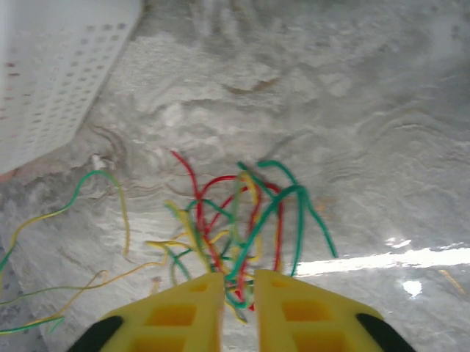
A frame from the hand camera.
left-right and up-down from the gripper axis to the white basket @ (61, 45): Left 102 millimetres, then up 70 millimetres
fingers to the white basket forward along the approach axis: 113 millimetres
